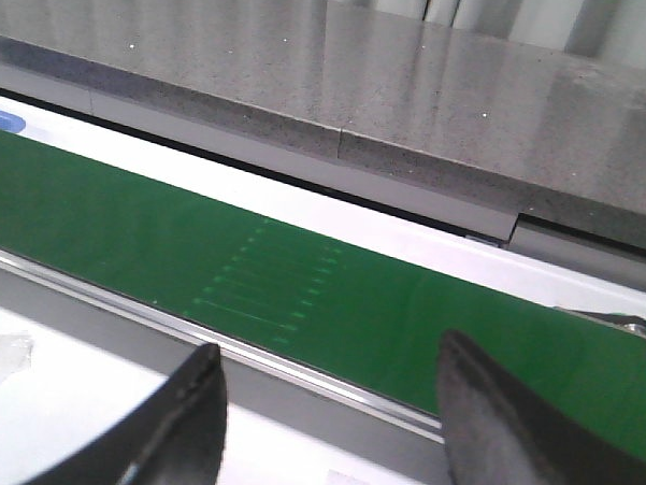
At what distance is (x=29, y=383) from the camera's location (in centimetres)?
37.2

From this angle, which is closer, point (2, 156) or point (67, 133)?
point (2, 156)

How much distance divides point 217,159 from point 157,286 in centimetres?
28.2

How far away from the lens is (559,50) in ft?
2.79

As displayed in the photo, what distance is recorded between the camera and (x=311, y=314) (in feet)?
1.21

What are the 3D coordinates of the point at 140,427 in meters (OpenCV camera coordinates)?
(-0.027, 0.028, 0.081)

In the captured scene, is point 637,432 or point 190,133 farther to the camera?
point 190,133

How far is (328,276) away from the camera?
0.40 m

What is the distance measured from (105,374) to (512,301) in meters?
0.30

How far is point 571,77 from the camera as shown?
0.76 m

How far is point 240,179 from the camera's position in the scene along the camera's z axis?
0.60 m

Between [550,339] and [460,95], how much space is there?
360 mm

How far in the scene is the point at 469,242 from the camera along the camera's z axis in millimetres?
548

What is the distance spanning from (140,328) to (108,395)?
62mm

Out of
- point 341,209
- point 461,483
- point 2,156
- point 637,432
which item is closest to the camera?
point 461,483

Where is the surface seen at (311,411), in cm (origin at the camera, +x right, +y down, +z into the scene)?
(-0.8, 12.0, 37.7)

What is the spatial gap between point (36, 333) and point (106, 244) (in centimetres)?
8.6

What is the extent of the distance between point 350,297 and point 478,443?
0.967 feet

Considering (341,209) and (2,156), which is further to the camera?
(341,209)

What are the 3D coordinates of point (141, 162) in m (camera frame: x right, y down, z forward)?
(-0.207, -0.091, 0.607)

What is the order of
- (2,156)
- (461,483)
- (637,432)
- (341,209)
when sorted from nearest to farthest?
(461,483) < (637,432) < (2,156) < (341,209)

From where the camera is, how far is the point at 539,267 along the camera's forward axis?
0.53 meters

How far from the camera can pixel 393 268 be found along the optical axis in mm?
412
